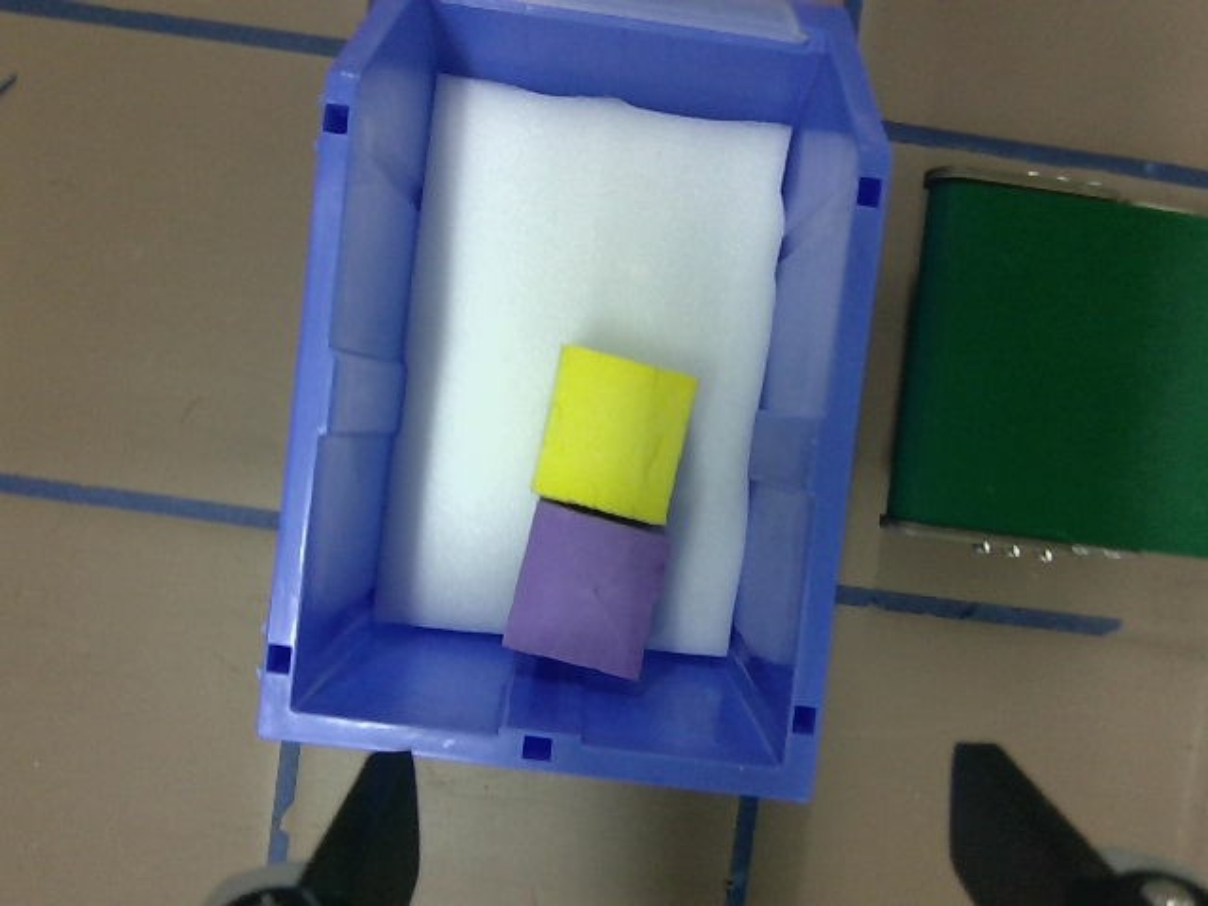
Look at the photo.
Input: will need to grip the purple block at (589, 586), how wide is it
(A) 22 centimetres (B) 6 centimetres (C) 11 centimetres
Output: (B) 6 centimetres
